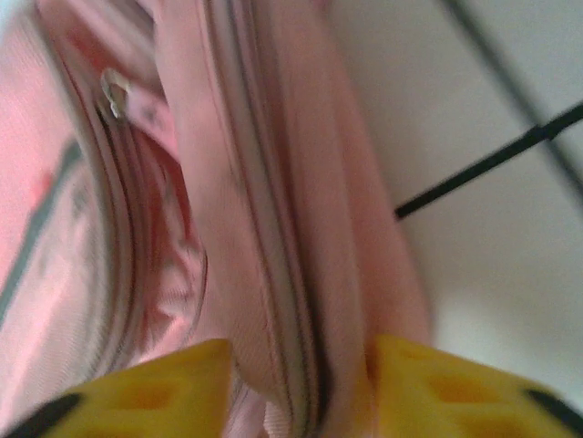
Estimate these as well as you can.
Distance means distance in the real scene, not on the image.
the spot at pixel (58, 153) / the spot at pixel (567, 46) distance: 13.7 cm
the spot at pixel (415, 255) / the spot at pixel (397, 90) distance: 5.0 cm
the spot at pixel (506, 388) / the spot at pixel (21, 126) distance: 15.7 cm
